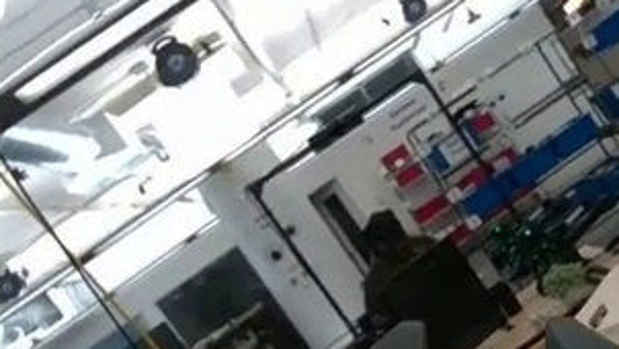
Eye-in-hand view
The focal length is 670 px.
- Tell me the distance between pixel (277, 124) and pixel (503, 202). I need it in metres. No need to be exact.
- 1.8 metres
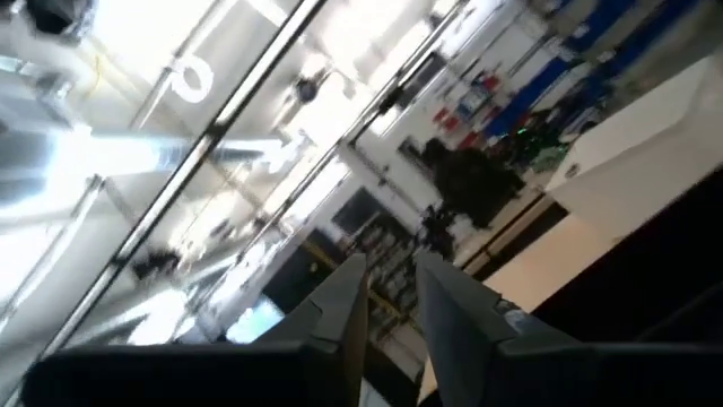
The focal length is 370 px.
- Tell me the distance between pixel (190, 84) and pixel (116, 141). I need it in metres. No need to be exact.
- 0.8 metres
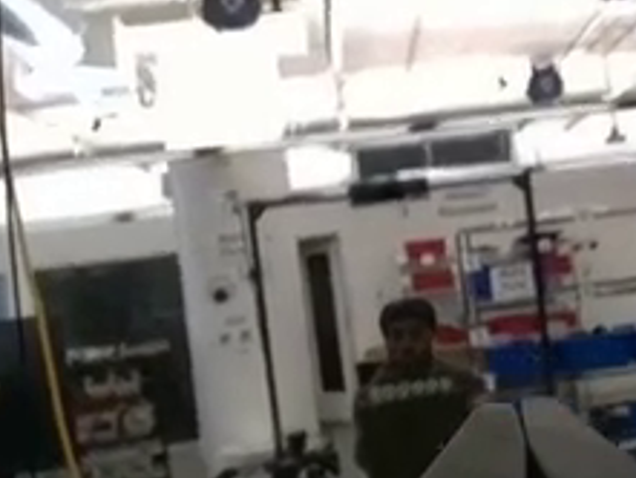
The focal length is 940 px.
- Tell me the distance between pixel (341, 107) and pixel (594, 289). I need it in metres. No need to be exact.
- 1.7 metres
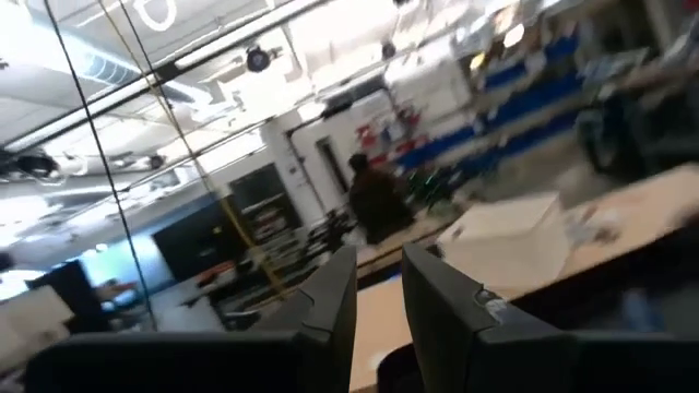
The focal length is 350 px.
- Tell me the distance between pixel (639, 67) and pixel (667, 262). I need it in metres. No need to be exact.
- 3.4 metres
